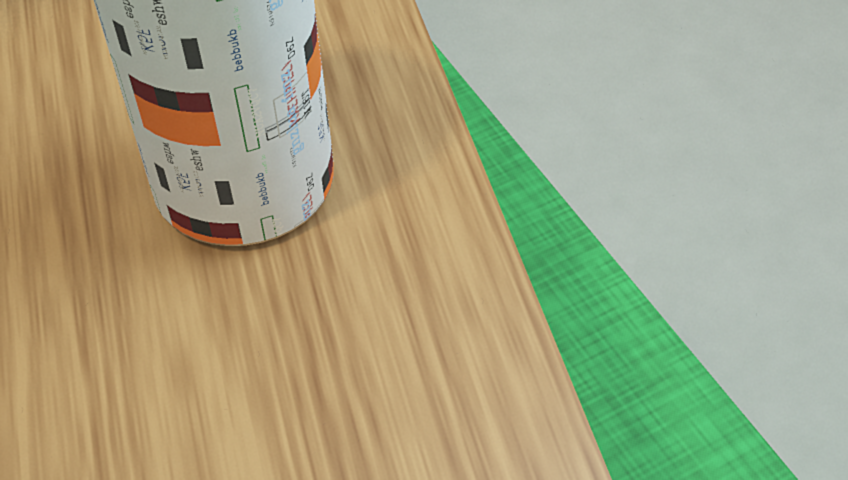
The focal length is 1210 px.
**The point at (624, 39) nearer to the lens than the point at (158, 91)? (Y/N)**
N

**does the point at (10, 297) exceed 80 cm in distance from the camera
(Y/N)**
N

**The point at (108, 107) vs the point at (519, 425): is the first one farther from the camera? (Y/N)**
Y

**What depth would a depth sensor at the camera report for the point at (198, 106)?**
36.7 cm

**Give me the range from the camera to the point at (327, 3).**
50.6 cm

